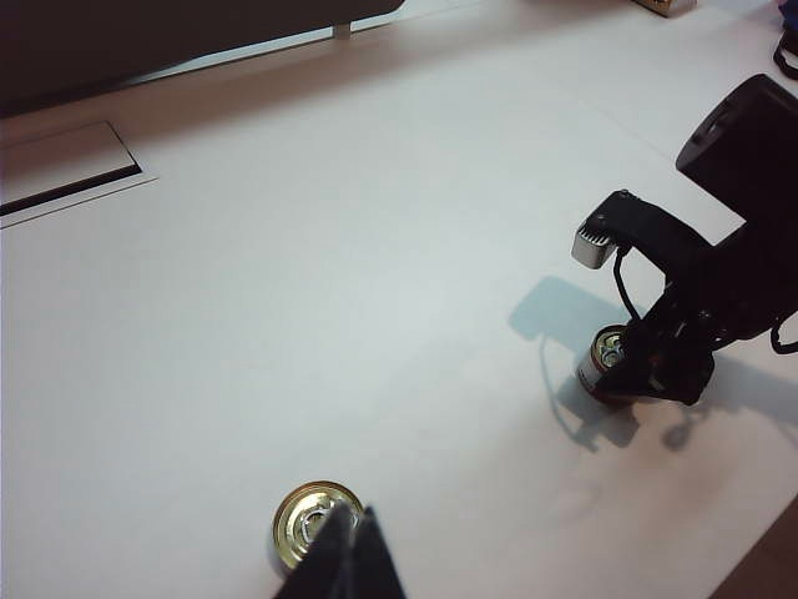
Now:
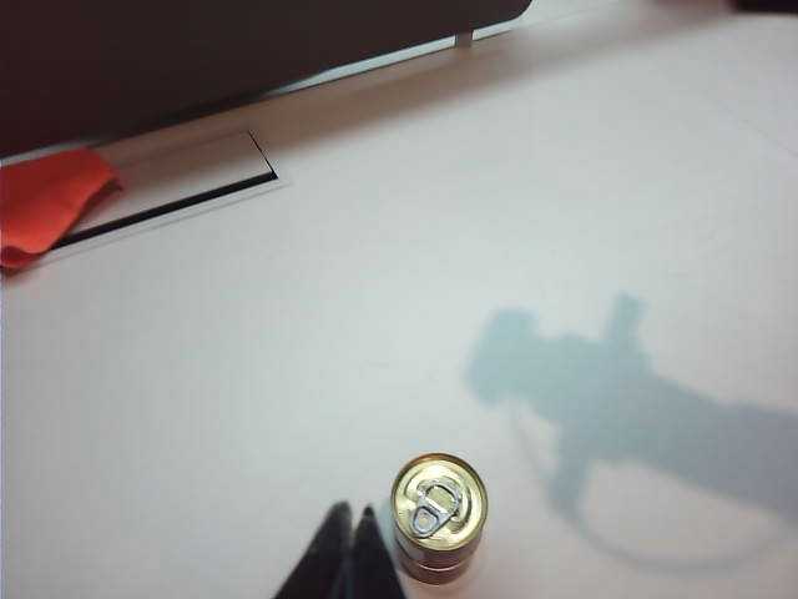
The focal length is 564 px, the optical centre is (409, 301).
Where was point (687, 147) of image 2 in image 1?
[558, 142]
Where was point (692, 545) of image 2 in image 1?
[569, 525]
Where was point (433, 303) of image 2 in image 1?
[315, 303]
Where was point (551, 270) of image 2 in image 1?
[434, 264]
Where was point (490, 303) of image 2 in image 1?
[374, 300]
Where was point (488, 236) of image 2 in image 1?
[370, 231]
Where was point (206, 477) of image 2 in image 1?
[61, 507]
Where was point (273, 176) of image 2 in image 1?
[137, 169]
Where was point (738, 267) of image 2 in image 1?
hidden
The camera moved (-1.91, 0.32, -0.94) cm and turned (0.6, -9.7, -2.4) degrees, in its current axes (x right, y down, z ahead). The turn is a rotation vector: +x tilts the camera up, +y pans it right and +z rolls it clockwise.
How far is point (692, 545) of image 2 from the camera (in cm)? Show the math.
In image 1: (569, 525)
Lens distortion: small
With the camera's turn undone = (569, 525) rotated by (-0.6, 9.7, 2.4) degrees = (669, 556)
Disparity in x = 669 - 692 = -23 px
Pixels from centre = 669 - 409 = 260 px
Depth = (focal length * move right - pixels from centre * move ahead) / disparity = (564 * (-1.91) - 260 * (-0.94)) / (-23) = (-1077.24 - (-244.4)) / (-23) = -832.84 / (-23) = 36.2 cm
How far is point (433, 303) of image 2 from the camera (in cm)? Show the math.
In image 1: (315, 303)
Lens distortion: small
With the camera's turn undone = (315, 303) rotated by (-0.6, 9.7, 2.4) degrees = (411, 307)
Disparity in x = 411 - 433 = -22 px
Pixels from centre = 411 - 409 = 2 px
Depth = (focal length * move right - pixels from centre * move ahead) / disparity = (564 * (-1.91) - 2 * (-0.94)) / (-22) = (-1077.24 - (-1.88)) / (-22) = -1075.36 / (-22) = 48.9 cm
